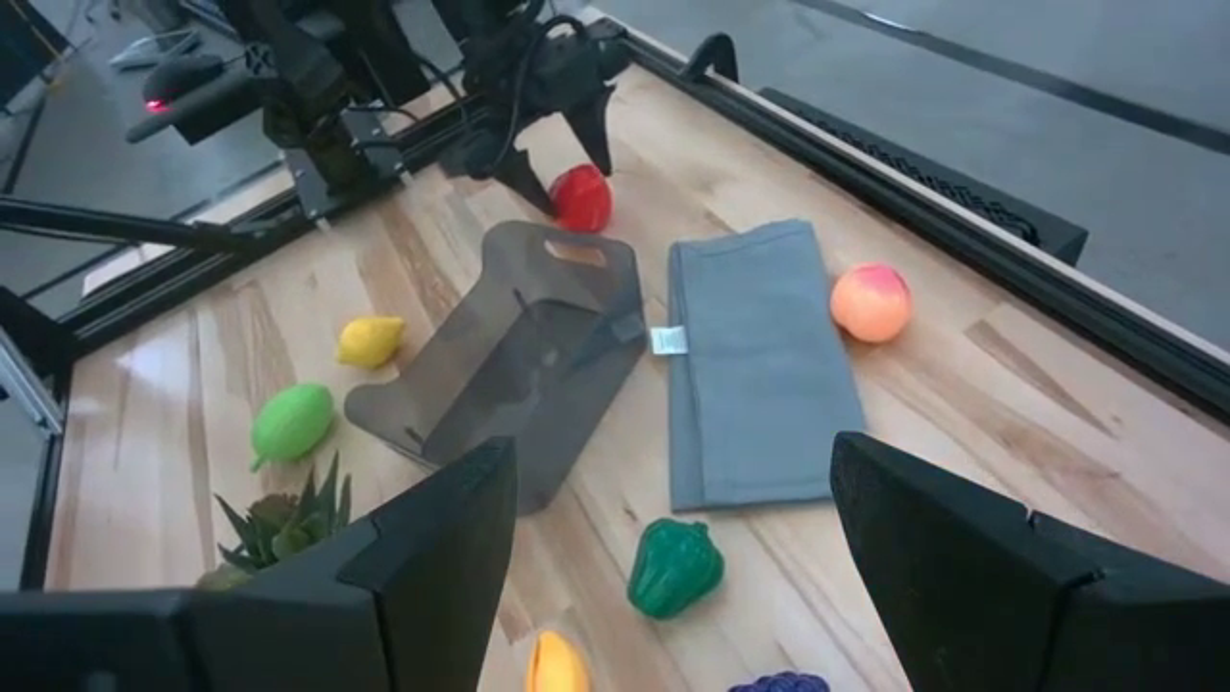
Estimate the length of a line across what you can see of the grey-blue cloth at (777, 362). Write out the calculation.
Physical size ≈ 12.2 cm
Edge pixels: (668, 371), (847, 357)
Apparent size = √((847 − 668)² + (371 − 357)²) = 180 px
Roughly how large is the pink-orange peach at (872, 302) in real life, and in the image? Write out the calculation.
Physical size ≈ 5.3 cm
Edge pixels: (844, 274), (901, 331)
Apparent size = √((901 − 844)² + (331 − 274)²) = 81 px
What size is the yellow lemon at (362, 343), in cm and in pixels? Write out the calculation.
Physical size ≈ 4.8 cm
Edge pixels: (339, 343), (398, 343)
Apparent size = 398 − 339 = 59 px
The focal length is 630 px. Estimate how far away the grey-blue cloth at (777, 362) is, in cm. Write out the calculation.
Depth = focal length × physical size ÷ apparent size = 630 × 12.2 ÷ 180 = 42.7 cm
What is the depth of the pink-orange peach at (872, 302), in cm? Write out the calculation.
Depth = focal length × physical size ÷ apparent size = 630 × 5.3 ÷ 81 = 41.2 cm
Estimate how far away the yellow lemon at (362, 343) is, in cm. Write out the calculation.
Depth = focal length × physical size ÷ apparent size = 630 × 4.8 ÷ 59 = 51.3 cm
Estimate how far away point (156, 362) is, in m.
0.636
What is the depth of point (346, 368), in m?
0.554
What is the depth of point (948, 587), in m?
0.074
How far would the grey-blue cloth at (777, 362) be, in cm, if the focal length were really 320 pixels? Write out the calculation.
Depth = focal length × physical size ÷ apparent size = 320 × 12.2 ÷ 180 = 21.7 cm
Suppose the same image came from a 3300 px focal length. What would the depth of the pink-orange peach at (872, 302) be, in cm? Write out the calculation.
Depth = focal length × physical size ÷ apparent size = 3300 × 5.3 ÷ 81 = 215.9 cm
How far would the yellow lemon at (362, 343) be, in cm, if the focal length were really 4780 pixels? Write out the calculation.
Depth = focal length × physical size ÷ apparent size = 4780 × 4.8 ÷ 59 = 388.9 cm
